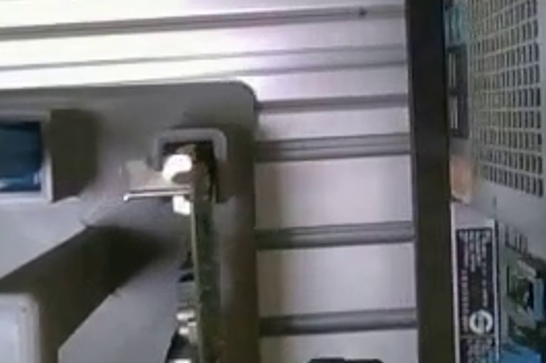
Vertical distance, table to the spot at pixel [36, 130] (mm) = 45
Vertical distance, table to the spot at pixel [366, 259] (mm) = 0
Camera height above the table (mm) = 364
